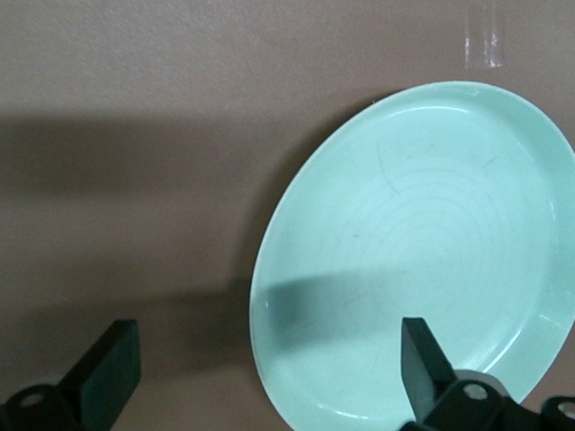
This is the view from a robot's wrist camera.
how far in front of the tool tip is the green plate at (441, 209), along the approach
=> 5.6 centimeters
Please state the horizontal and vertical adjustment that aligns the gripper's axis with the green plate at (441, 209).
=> Right 8.0 centimeters and up 3.3 centimeters
